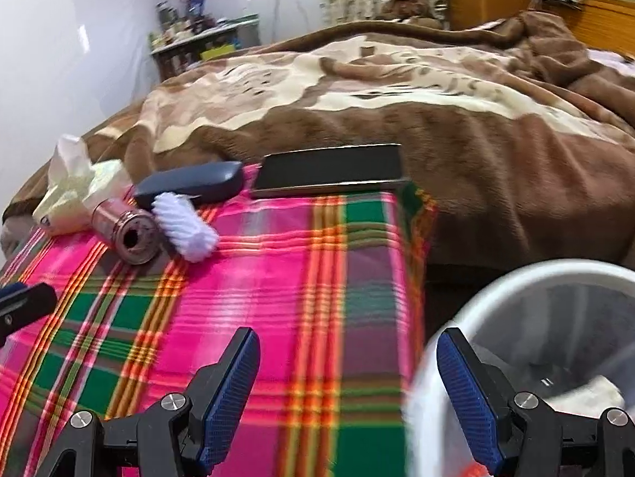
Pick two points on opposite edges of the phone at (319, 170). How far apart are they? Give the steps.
Real size ≈ 15.1 cm
Endpoints: (256, 175), (402, 165)
Apparent size = sqrt((402 - 256)^2 + (175 - 165)^2) = 146 px
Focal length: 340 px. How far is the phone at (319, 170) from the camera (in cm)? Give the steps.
Depth = focal length * real size / apparent size = 340 * 15.1 / 146 = 35.2 cm
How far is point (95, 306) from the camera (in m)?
0.24
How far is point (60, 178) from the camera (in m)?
0.33
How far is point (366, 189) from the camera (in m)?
0.31
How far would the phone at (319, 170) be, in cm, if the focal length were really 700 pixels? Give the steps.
Depth = focal length * real size / apparent size = 700 * 15.1 / 146 = 72.4 cm
